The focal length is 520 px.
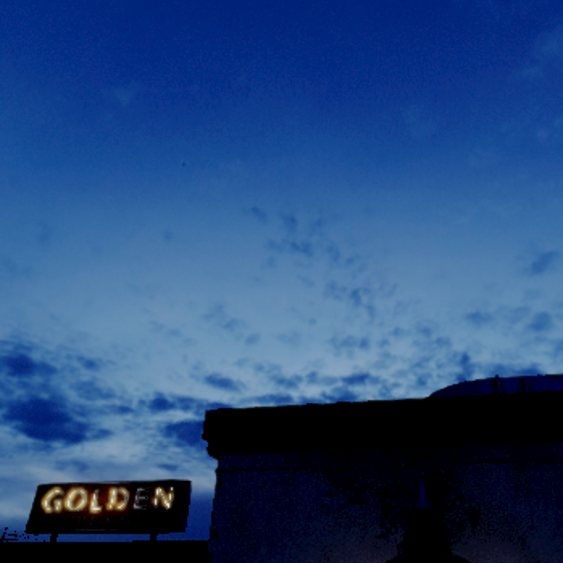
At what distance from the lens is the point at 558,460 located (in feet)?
8.37

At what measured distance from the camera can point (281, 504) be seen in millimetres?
2840

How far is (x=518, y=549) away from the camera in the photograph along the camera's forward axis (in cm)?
240

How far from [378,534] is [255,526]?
68 centimetres

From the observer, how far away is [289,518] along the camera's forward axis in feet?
9.14

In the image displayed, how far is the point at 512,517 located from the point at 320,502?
40.0 inches

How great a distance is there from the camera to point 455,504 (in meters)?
2.59

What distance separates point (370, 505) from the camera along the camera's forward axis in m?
2.70

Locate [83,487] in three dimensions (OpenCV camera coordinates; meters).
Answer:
(-6.52, 7.06, 17.45)

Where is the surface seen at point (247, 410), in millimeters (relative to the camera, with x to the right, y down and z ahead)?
(-189, 814, 3126)

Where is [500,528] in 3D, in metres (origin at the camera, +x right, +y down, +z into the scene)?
(1.13, 1.28, 2.47)

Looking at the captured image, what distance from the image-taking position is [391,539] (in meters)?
2.58

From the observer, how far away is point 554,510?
8.02 ft

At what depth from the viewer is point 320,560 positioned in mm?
2622

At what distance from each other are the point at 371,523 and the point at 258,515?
0.64 meters
